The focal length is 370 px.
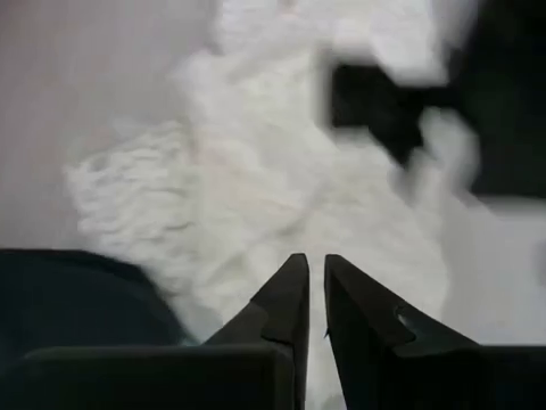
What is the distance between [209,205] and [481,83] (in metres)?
0.235

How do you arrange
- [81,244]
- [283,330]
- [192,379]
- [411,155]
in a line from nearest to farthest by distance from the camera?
[192,379], [283,330], [411,155], [81,244]

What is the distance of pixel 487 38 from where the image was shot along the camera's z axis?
0.173 metres

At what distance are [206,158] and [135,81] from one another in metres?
0.114

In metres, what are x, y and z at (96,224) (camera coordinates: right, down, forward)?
(-0.153, 0.017, 0.320)

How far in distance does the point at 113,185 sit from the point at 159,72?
13.2cm

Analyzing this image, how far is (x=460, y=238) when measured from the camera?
0.358 m

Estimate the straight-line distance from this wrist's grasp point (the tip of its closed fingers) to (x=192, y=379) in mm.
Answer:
76

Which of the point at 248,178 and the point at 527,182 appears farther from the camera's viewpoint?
the point at 248,178

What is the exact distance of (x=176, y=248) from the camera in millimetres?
319

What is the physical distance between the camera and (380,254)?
34.2 centimetres

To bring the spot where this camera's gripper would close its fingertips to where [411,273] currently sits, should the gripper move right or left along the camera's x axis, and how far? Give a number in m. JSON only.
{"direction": "right", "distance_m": 0.116}

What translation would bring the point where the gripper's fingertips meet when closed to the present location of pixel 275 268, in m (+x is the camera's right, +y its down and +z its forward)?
(-0.010, 0.035, 0.215)

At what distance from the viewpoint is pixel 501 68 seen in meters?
0.168

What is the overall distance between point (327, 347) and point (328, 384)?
0.028 m

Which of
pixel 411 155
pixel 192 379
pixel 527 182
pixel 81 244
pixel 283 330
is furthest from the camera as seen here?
pixel 81 244

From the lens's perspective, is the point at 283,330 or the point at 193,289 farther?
the point at 193,289

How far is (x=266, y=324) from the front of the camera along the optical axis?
65 mm

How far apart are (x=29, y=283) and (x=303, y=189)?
0.228m

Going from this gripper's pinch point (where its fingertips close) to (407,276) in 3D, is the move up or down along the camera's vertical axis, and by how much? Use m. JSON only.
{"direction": "down", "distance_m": 0.046}

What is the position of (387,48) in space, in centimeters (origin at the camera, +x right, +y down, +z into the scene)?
(13.5, -18.4, 43.0)

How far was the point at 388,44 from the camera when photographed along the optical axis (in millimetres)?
432

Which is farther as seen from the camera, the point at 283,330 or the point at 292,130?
the point at 292,130

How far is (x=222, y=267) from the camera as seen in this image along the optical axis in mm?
317

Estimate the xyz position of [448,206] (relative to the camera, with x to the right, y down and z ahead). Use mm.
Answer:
(178, 2, 369)

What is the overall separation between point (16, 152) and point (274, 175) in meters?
0.236

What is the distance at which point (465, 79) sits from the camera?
0.186 meters
